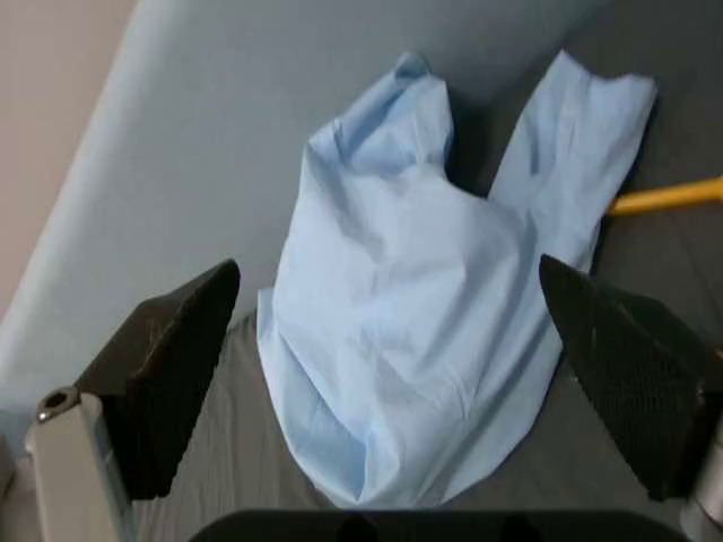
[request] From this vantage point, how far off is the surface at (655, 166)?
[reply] It's 0.307 metres away.
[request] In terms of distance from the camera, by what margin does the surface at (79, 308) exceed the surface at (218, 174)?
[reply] About 0.207 metres further away.
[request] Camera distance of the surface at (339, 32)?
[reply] It's 0.438 metres away.
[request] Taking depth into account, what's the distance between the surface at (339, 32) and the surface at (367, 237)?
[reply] 0.201 metres
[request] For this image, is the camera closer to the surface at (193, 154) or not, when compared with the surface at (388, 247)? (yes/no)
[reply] no
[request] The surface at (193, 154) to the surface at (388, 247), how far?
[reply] Just about 0.346 metres.
